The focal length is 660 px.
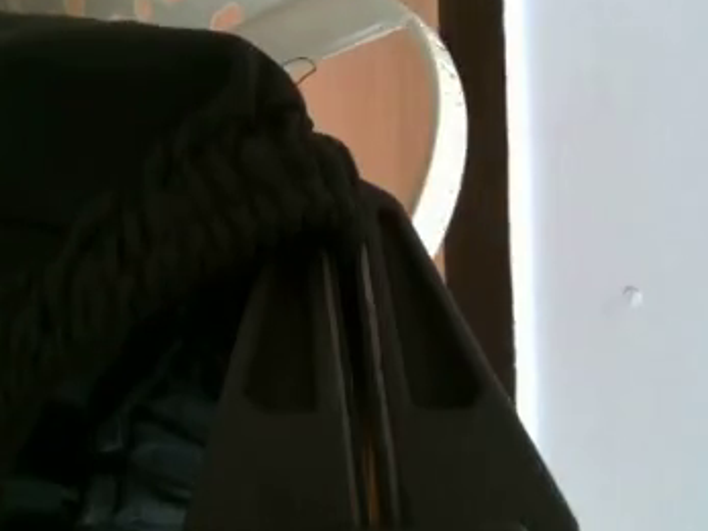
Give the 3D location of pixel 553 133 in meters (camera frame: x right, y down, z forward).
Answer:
(0.189, -0.126, 0.640)

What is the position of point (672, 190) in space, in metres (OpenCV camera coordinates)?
(0.253, -0.060, 0.546)

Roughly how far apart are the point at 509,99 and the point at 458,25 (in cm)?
12.0

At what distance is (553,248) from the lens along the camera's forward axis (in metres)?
0.634

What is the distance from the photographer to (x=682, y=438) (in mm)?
531

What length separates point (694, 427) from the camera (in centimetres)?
52.4

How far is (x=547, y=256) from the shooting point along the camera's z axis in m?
0.637

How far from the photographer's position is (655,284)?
55.3 cm

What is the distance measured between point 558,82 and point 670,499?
1.219ft

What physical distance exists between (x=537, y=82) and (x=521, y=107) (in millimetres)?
28

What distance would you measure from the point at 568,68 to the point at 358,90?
203 mm

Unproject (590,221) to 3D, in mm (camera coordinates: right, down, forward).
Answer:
(209, -40, 603)

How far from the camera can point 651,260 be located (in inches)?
21.94

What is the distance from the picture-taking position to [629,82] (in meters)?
0.579

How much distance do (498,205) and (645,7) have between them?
219 mm

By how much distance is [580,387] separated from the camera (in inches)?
23.76

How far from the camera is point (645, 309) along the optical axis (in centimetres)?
55.8

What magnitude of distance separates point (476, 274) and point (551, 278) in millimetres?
88
